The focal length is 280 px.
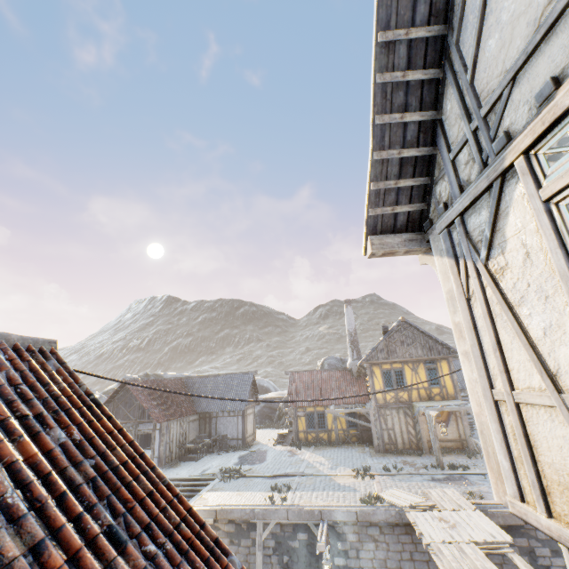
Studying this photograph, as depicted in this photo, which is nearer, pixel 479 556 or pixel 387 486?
pixel 479 556

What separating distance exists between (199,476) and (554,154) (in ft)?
68.0

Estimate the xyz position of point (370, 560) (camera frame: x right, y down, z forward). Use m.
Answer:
(3.31, 10.66, 10.98)

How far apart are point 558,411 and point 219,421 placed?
26.4 metres

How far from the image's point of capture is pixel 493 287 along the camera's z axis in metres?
2.66

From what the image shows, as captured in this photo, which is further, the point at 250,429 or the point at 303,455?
the point at 250,429

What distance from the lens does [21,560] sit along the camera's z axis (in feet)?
5.83

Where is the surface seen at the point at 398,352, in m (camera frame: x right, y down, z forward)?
(8.31, 4.95, 20.70)

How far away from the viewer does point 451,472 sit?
583 inches

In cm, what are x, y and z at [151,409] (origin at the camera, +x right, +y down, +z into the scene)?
(-939, 883, 2011)

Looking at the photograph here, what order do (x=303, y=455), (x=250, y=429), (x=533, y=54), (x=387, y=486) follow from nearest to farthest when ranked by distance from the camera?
1. (x=533, y=54)
2. (x=387, y=486)
3. (x=303, y=455)
4. (x=250, y=429)

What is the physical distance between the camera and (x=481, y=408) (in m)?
3.01

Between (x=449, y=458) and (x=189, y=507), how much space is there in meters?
19.5

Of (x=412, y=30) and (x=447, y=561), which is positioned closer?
(x=412, y=30)

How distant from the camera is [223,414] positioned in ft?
81.3

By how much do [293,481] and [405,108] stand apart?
17492 millimetres

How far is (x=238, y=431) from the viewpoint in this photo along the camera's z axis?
2422 centimetres

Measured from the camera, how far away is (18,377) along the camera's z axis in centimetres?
305

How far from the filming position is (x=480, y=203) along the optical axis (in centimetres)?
280

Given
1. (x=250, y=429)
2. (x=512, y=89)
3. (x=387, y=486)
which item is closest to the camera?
(x=512, y=89)

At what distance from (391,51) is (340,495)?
15879mm

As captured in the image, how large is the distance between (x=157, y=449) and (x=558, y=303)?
2377 centimetres

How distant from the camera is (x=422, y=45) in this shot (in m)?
3.30
